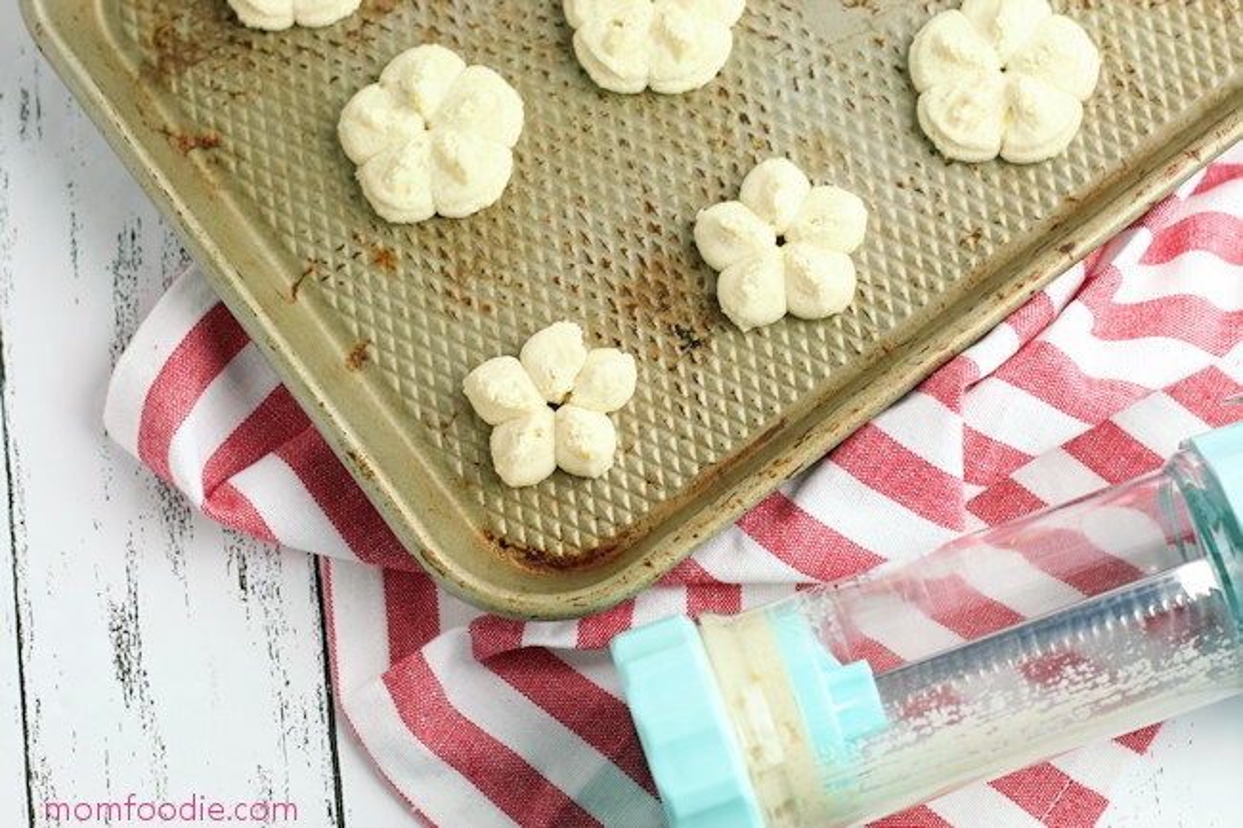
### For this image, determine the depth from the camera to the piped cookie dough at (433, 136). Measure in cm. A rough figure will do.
50 cm

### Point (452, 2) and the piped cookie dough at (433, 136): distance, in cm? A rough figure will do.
3 cm

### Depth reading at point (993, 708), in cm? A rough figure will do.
48 cm

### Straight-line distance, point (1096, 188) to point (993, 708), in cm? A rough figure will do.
12 cm

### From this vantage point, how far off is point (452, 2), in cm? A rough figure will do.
51 cm

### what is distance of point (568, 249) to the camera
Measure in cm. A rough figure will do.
51 cm

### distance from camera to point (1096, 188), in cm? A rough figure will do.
51 cm

